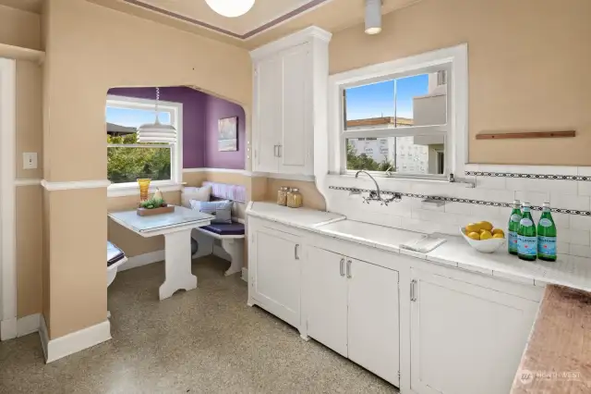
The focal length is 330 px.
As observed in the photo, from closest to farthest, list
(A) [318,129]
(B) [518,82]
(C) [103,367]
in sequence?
1. (B) [518,82]
2. (C) [103,367]
3. (A) [318,129]

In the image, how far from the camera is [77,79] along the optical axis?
2.39 metres

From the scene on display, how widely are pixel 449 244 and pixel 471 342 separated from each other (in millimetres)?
555

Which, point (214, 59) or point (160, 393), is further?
point (214, 59)

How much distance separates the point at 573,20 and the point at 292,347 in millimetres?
2644

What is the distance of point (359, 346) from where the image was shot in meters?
2.23

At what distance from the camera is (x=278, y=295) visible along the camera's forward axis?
2.87 metres

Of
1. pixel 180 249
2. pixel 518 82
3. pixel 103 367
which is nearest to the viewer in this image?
pixel 518 82

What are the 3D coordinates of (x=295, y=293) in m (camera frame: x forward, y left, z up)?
(2.69, 0.00, -0.78)

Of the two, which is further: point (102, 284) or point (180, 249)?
point (180, 249)

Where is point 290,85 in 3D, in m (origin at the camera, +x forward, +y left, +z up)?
(2.97, 0.05, 0.99)

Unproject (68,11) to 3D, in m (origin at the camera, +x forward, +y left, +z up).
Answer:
(2.33, 1.58, 1.29)

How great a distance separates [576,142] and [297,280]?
197cm

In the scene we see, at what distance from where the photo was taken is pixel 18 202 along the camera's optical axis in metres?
2.62

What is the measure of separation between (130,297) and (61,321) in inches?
38.9

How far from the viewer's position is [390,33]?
2.50 m

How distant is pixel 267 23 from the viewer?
2.77 meters

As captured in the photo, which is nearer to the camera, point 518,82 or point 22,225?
point 518,82

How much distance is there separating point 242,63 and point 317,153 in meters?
1.32

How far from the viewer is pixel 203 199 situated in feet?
15.5

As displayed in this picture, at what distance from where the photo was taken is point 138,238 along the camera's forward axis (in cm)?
436

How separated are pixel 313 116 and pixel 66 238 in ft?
6.85

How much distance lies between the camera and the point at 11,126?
2543 millimetres
